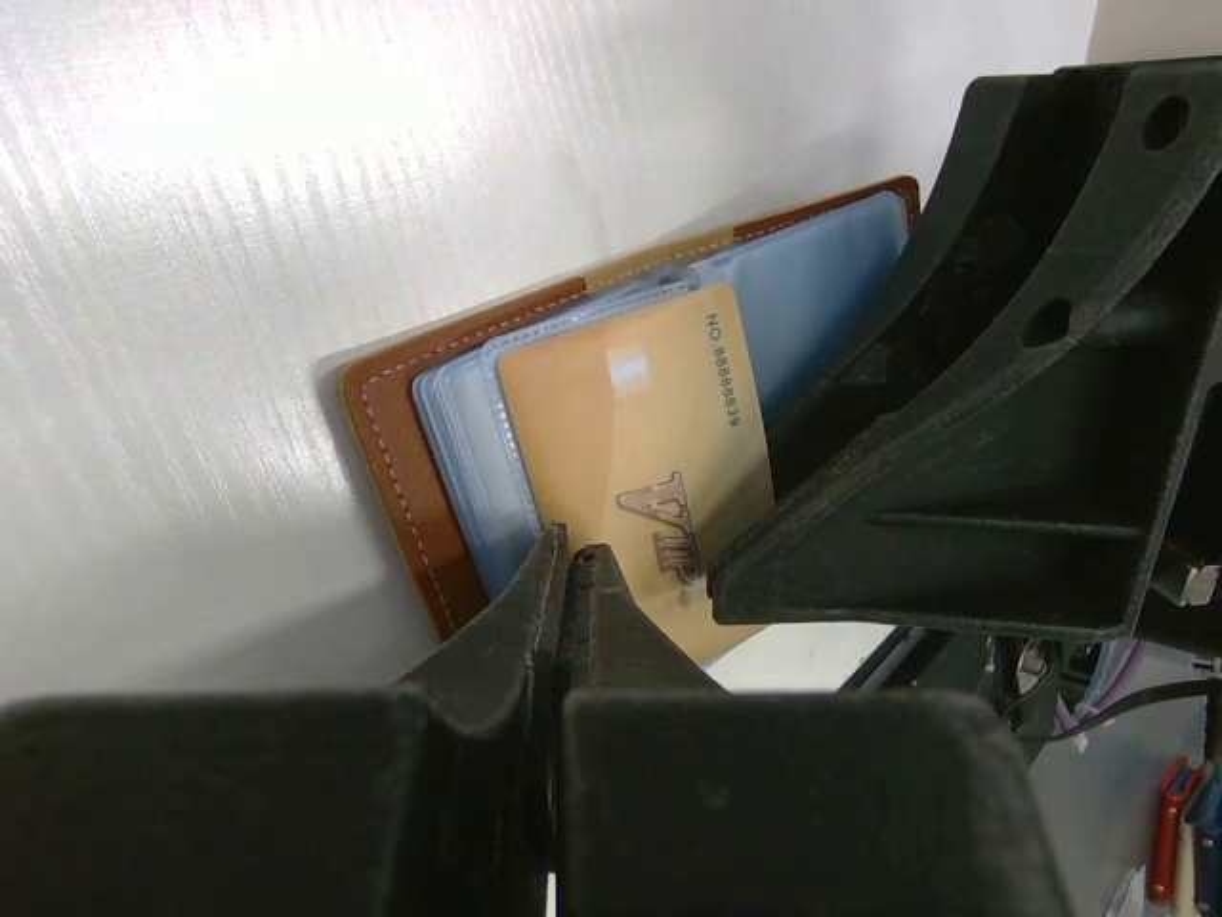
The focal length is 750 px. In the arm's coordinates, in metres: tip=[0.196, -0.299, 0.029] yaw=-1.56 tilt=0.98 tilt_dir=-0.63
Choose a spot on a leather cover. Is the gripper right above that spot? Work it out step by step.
Leather cover: pixel (375, 386)
Where the gripper would land: (536, 547)
Error right in the image: about -0.037 m
Error up in the image: about 0.035 m
Image right, in the arm's axes = (cos(yaw), sin(yaw)) = (cos(-1.56), sin(-1.56)) = (0.011, -1.000)
Image up, in the arm's axes = (-sin(yaw), cos(yaw)) = (1.000, 0.011)
Move = error right * image right + error up * image up = -0.037 * (0.011, -1.000) + 0.035 * (1.000, 0.011) = (0.035, 0.037) m
Goal = tip + move = (0.196, -0.299) + (0.035, 0.037) = (0.231, -0.262) m
Length of the move = sqrt(0.035^2 + 0.037^2) = 0.051 m
Lined up (within 0.02 m)? 0.051 >= 0.02, so no
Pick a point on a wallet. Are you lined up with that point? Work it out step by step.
Wallet: pixel (804, 268)
Where the gripper would land: (536, 547)
Error right in the image: about 0.057 m
Error up in the image: about 0.060 m
Image right, in the arm's axes = (cos(yaw), sin(yaw)) = (cos(-1.56), sin(-1.56)) = (0.011, -1.000)
Image up, in the arm's axes = (-sin(yaw), cos(yaw)) = (1.000, 0.011)
Move = error right * image right + error up * image up = 0.057 * (0.011, -1.000) + 0.060 * (1.000, 0.011) = (0.061, -0.056) m
Goal = tip + move = (0.196, -0.299) + (0.061, -0.056) = (0.257, -0.355) m
Length of the move = sqrt(0.061^2 + (-0.056)^2) = 0.083 m
Lined up (within 0.02 m)? 0.083 >= 0.02, so no
